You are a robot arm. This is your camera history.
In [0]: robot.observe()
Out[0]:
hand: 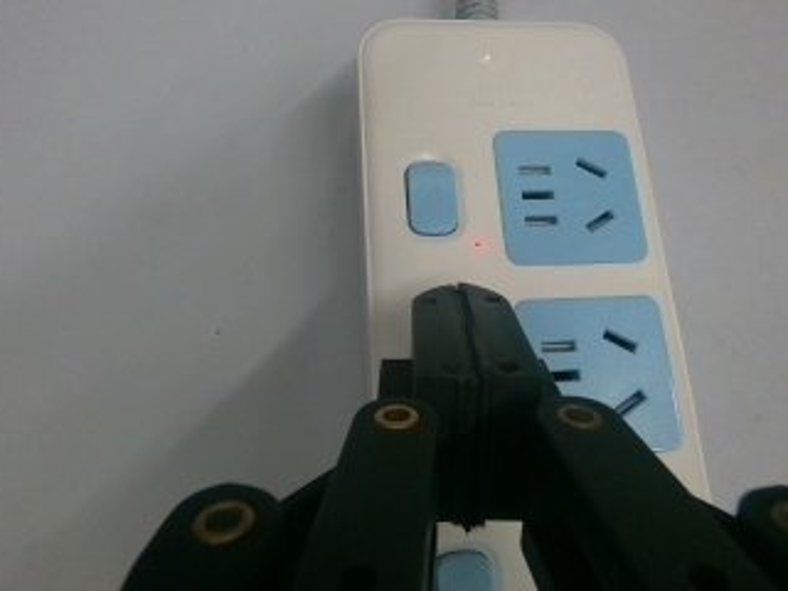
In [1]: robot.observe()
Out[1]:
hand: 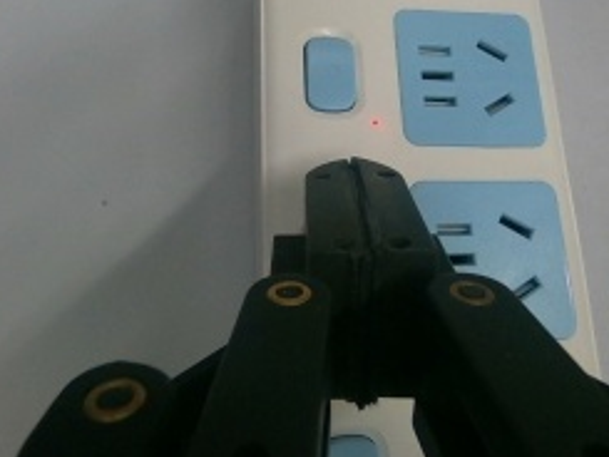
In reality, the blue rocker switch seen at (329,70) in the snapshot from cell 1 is 12 millimetres wide.
